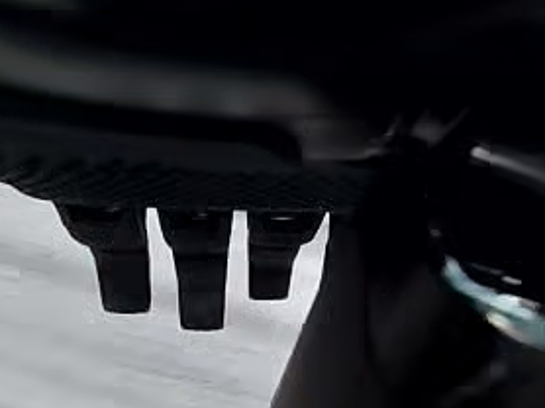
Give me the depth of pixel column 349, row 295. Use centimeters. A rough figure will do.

7 cm.

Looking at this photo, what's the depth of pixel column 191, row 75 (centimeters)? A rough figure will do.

6 cm.

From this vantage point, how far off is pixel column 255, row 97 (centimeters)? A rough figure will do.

6 cm.

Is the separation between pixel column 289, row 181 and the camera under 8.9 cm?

Yep.

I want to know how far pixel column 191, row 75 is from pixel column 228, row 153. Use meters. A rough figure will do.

0.01 m.

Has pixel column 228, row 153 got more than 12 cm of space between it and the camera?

Nope.

